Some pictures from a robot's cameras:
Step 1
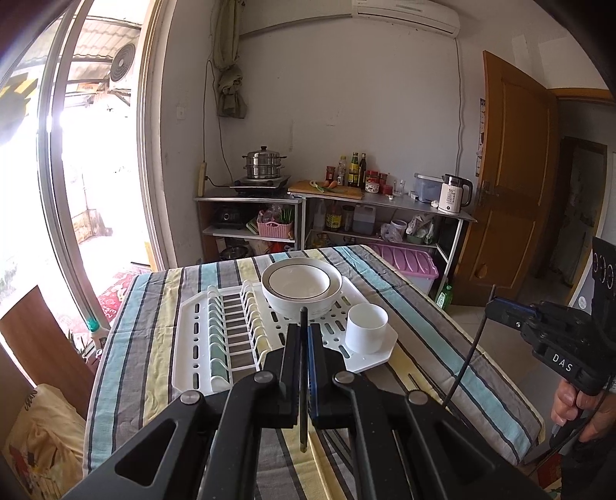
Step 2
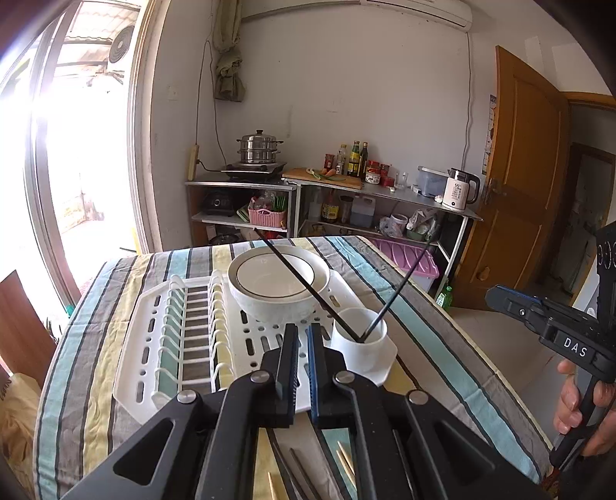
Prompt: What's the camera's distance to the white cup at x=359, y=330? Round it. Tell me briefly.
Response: The camera is 30 cm from the white cup at x=359, y=330.

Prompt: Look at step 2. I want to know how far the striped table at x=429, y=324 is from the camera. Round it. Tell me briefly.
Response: Roughly 39 cm.

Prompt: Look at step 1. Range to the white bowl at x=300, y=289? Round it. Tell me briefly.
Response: 47 cm.

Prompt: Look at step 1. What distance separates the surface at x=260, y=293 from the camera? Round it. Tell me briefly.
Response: Somewhere near 53 cm.

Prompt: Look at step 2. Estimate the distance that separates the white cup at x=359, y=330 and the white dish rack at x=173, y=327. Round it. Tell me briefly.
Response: About 28 cm.

